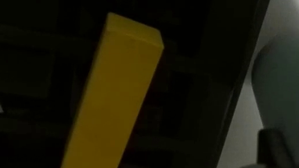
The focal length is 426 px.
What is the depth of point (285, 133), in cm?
16.1
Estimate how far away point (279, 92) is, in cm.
18.8
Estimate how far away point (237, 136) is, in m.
0.298
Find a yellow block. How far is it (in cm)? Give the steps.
Position in the image: (113, 100)
Edges: (83, 92), (139, 111)
Size in pixels = √((139 - 83)² + (111 - 92)²) = 59 px
True size ≈ 2.7 cm
Distance from the camera = focal length · true size / size in pixels = 426 · 2.7 / 59 = 19.5 cm
